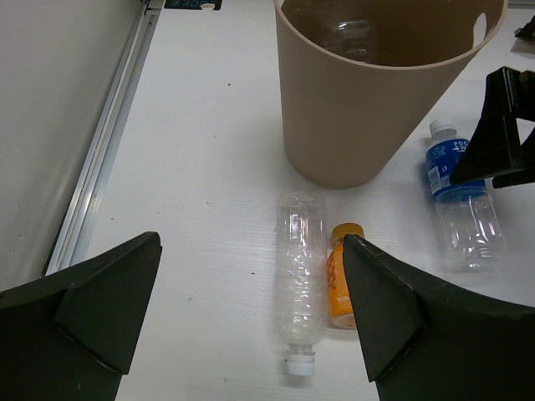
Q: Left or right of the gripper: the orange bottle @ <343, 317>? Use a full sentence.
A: The orange bottle @ <343, 317> is positioned to the gripper's right.
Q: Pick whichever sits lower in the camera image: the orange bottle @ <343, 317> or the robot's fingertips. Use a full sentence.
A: The orange bottle @ <343, 317> is lower in the camera image.
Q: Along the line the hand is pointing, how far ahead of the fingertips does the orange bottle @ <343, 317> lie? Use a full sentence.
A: Along the tool axis, the orange bottle @ <343, 317> sits beyond the tool tip by 5 centimeters.
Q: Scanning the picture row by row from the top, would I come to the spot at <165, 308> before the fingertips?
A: No.
